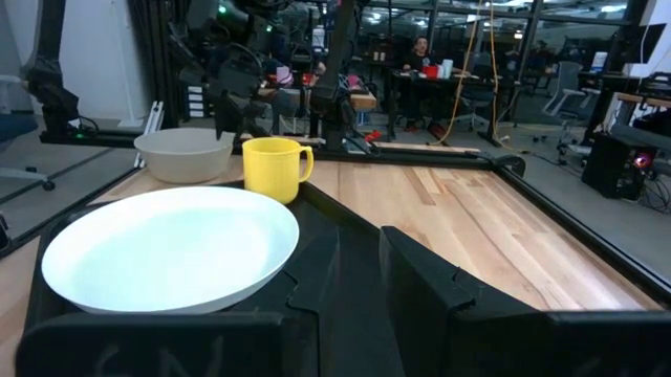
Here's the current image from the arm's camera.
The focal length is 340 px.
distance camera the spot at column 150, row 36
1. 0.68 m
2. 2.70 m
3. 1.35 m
1. 0.68 m
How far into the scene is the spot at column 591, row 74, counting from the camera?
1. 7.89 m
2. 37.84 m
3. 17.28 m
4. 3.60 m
4. 3.60 m
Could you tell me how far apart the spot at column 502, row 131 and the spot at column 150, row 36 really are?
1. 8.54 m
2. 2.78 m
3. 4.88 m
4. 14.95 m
3. 4.88 m
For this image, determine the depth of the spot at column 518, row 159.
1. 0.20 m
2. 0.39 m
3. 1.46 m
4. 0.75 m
4. 0.75 m
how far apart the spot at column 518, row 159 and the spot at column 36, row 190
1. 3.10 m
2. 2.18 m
1. 3.10 m
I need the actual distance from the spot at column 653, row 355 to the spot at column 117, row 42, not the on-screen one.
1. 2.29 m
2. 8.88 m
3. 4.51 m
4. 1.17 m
3. 4.51 m
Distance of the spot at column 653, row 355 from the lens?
0.04 m
